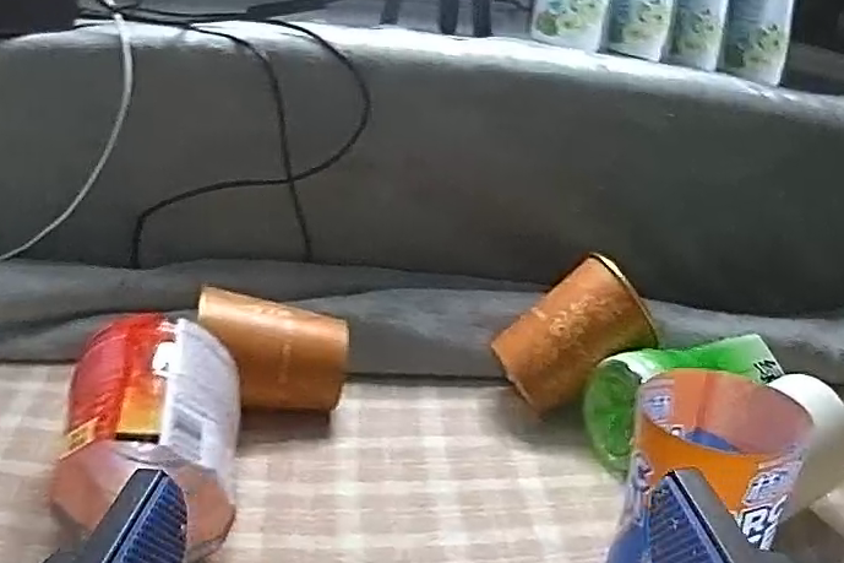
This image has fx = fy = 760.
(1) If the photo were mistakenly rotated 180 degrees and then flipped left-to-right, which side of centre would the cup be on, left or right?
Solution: Right
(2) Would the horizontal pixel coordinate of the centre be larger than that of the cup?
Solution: No
